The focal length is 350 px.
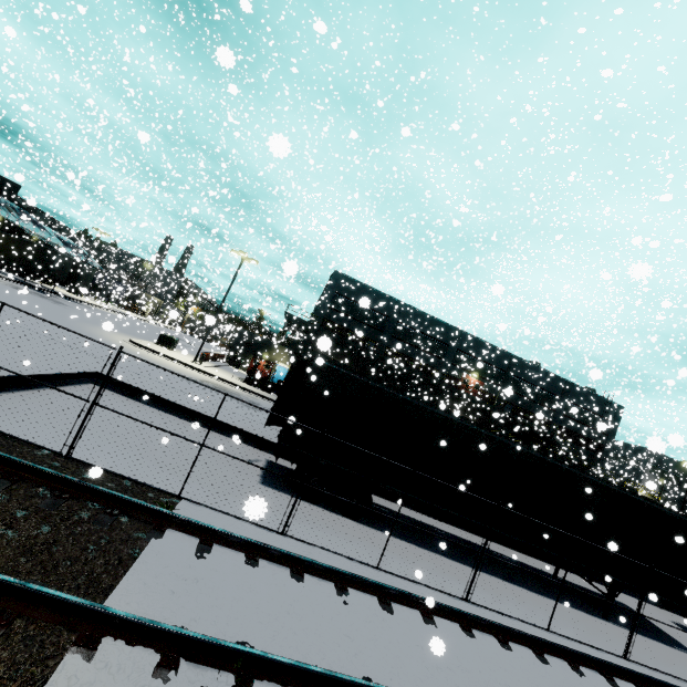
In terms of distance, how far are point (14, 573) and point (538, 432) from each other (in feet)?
162

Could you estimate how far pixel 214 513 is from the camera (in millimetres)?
6360

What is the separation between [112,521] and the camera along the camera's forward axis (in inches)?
191

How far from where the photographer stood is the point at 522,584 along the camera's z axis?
1124 centimetres

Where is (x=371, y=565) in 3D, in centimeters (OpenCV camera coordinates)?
(55, 445, 709)

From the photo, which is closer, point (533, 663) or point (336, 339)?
point (533, 663)

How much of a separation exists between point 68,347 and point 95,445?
9694mm

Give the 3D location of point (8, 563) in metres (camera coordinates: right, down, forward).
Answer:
(-3.39, 2.23, 3.56)

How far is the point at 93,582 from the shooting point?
149 inches

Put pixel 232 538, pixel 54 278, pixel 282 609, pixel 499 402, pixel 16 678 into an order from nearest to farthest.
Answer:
pixel 16 678
pixel 282 609
pixel 232 538
pixel 54 278
pixel 499 402

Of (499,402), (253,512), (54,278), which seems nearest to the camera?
(253,512)

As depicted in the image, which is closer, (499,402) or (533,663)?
(533,663)

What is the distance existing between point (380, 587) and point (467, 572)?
19.0ft

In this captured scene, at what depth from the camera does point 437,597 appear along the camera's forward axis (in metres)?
6.83

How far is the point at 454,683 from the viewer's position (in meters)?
4.64

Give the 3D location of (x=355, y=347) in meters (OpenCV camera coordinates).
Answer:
(1.39, 0.55, 40.30)

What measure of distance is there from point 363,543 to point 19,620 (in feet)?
24.3

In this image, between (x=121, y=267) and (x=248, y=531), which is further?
(x=121, y=267)

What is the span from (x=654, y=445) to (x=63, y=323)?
28.0m

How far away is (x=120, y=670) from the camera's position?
3001 millimetres

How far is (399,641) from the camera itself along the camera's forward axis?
16.4 feet

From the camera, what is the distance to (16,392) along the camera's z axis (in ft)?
29.8

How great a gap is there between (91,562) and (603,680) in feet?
28.3
